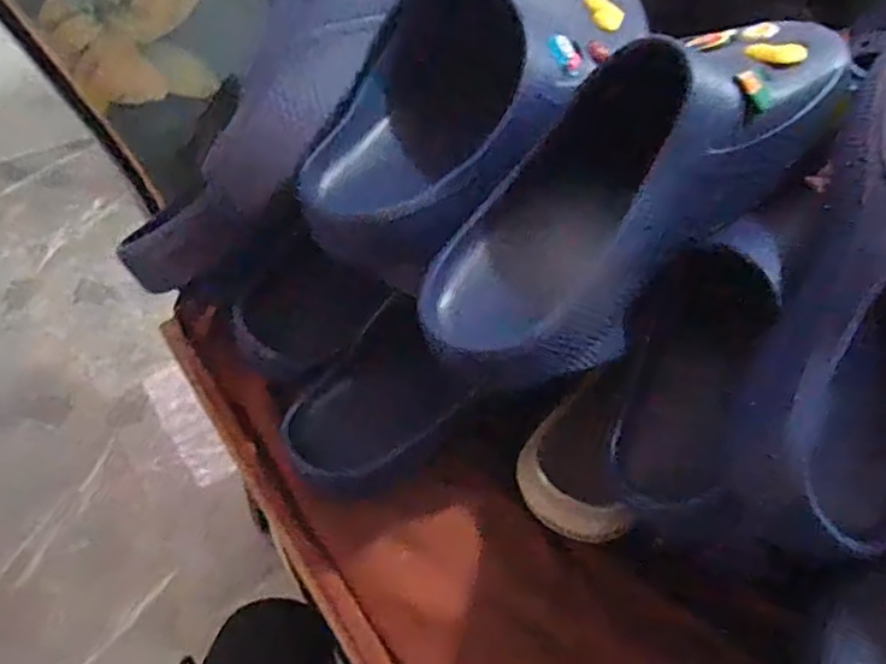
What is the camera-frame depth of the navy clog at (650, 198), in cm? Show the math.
Edges: (451, 367), (811, 23)
Actual size parallel to the image plane ~ 26.9 cm
Size in pixels = sqrt((811 - 451)**2 + (367 - 23)**2) = 498 px
Focal length ~ 670 px
Distance = focal length * actual size / size in pixels = 670 * 26.9 / 498 = 36.2 cm
